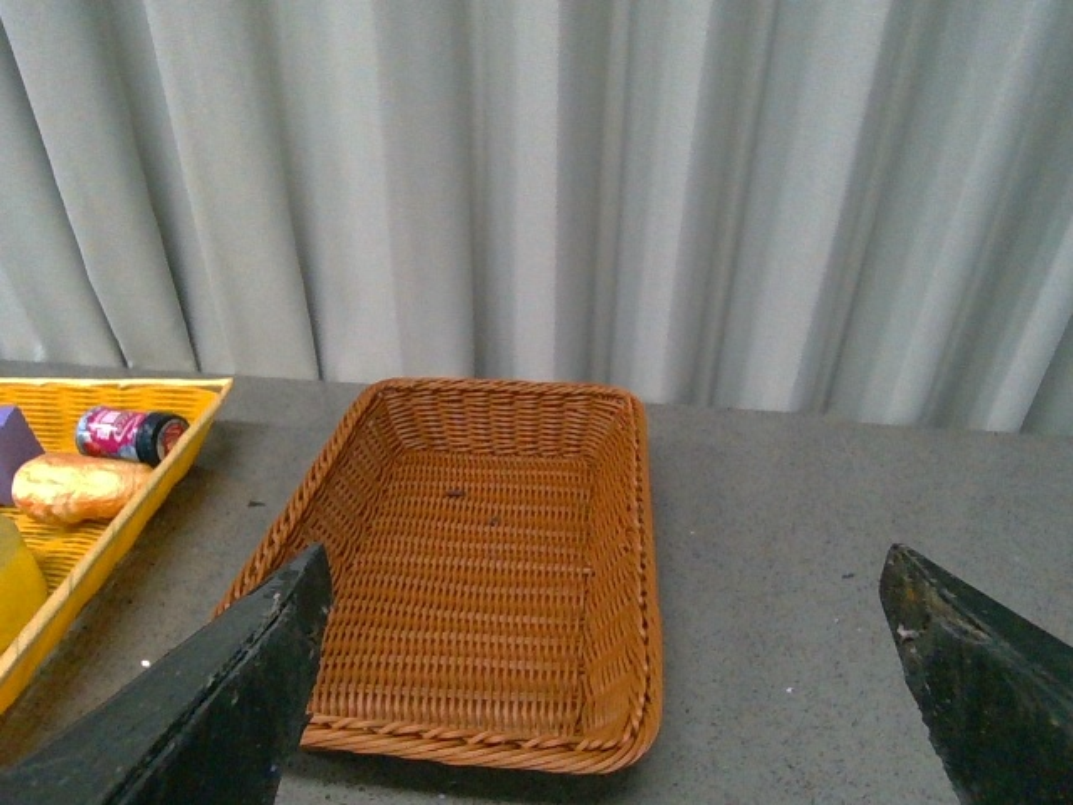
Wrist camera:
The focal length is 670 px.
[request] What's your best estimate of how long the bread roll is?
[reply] about 9.3 cm
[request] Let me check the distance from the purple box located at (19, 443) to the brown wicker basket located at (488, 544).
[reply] about 40.4 cm
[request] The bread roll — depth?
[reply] about 50.7 cm
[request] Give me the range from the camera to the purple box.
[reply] about 55.0 cm
